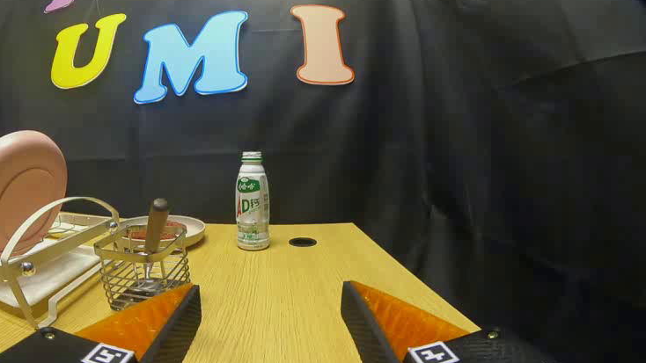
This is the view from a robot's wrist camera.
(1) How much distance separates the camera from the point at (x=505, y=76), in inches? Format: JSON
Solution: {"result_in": 20.9}
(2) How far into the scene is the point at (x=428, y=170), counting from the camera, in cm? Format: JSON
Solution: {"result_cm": 81.5}
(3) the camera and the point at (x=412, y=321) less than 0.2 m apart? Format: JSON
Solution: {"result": true}
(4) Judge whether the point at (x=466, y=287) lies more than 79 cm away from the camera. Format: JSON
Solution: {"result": false}
